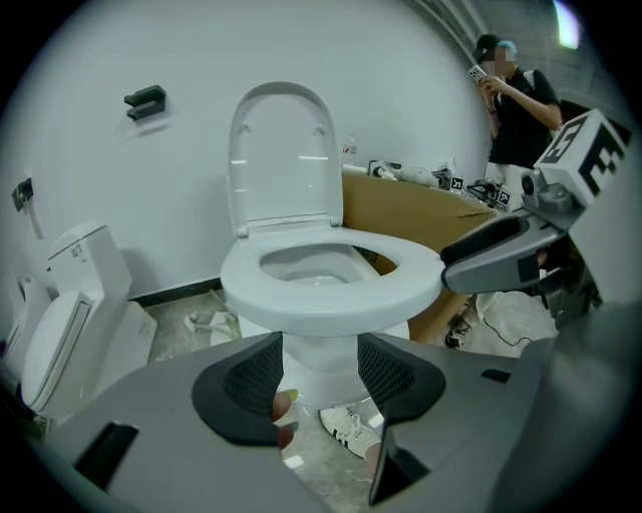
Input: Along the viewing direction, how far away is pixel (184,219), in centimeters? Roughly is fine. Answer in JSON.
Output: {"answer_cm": 57}
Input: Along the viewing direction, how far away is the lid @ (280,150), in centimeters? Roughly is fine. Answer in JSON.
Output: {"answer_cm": 43}
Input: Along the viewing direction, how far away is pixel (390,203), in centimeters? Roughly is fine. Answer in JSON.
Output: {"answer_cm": 39}
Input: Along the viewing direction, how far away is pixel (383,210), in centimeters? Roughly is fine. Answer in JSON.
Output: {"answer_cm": 42}
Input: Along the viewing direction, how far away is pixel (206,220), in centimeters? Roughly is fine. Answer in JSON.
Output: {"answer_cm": 63}
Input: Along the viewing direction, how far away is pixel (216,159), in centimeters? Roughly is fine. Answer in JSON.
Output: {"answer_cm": 52}
